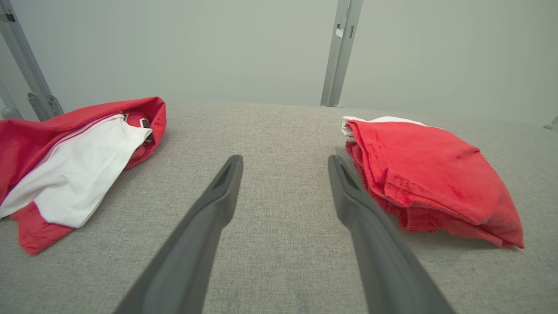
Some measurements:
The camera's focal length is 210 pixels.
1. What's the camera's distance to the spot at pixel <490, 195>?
16.5 centimeters
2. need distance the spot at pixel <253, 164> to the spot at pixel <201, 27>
56.5 centimeters
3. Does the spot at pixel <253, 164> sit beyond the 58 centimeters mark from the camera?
No
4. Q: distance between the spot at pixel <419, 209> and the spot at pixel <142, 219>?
25.0 centimeters
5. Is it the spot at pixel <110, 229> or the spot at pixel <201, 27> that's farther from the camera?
The spot at pixel <201, 27>
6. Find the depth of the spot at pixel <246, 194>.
22.8 centimeters
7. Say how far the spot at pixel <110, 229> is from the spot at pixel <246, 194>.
12.7 centimeters
